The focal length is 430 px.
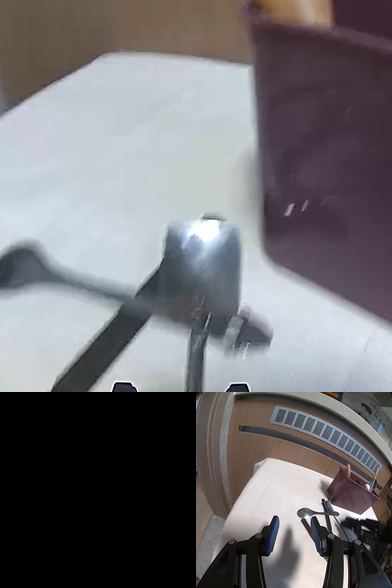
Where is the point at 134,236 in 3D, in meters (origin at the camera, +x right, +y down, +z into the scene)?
(-0.028, 0.018, 0.197)

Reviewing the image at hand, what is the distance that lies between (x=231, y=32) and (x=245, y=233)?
20.4cm

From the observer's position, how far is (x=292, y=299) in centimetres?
16.2

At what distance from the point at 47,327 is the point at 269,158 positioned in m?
0.107

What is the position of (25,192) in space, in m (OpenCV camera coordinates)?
(-0.096, -0.004, 0.233)

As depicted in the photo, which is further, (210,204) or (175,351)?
(210,204)

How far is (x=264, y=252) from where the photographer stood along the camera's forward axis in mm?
179

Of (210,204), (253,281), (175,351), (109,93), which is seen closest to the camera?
(175,351)

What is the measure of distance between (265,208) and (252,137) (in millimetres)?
101

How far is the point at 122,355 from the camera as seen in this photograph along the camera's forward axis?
0.147 meters

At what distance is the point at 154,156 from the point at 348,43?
0.159 meters

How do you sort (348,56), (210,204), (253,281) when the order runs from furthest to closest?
1. (210,204)
2. (253,281)
3. (348,56)

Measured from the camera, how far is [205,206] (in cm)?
20.9

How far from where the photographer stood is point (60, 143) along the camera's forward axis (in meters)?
0.271

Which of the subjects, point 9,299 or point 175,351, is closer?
point 175,351

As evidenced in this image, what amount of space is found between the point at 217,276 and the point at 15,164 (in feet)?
0.529

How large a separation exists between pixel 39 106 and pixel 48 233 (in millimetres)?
161

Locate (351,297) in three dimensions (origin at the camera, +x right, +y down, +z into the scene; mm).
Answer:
(60, 37, 155)

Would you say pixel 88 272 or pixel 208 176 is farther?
pixel 208 176

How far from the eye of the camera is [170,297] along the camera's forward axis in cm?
16.7

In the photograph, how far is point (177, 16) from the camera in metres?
0.350

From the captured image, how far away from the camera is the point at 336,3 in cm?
16.2

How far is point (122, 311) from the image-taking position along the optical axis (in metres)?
0.163
